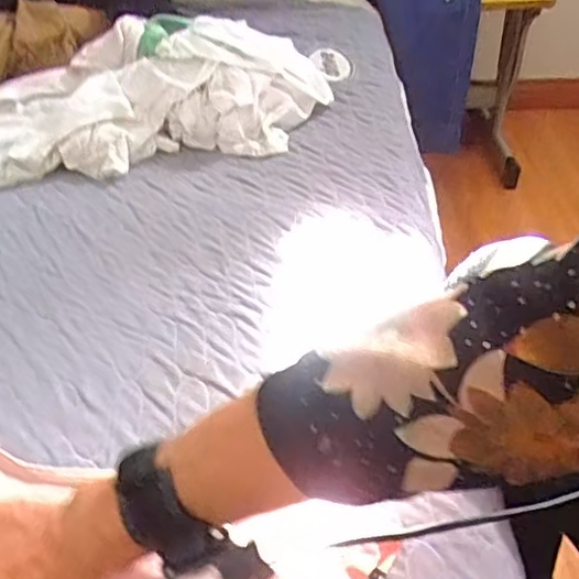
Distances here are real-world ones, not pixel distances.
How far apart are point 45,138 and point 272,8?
1.596 feet

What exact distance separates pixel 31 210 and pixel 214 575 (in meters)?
0.485

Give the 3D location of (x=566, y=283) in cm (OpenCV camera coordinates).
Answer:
(10.8, -0.2, 26.4)

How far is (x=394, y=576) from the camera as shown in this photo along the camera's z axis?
1.389ft

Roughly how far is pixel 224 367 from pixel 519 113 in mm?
1198

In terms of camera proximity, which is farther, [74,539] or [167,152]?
[167,152]

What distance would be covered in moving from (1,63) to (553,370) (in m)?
0.749

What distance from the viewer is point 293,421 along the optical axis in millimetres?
333

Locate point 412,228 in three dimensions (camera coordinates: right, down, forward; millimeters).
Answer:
(127, -63, 695)

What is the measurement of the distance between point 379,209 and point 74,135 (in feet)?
1.142

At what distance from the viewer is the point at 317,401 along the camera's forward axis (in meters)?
0.327

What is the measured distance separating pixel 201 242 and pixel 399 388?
395mm

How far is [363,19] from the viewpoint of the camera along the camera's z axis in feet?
3.584

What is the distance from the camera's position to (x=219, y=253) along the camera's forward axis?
0.653m

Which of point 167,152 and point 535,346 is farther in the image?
point 167,152

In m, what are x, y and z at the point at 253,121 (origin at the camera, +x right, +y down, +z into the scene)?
(-0.042, -0.197, 0.785)

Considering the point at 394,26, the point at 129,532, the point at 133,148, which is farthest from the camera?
the point at 394,26

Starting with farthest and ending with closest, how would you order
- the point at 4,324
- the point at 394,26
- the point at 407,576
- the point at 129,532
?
the point at 394,26, the point at 4,324, the point at 407,576, the point at 129,532

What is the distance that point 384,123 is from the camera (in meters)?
0.851

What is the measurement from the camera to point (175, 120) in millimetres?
789

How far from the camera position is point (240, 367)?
21.53 inches

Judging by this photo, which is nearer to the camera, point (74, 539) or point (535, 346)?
point (535, 346)

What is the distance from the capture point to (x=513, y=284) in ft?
0.950
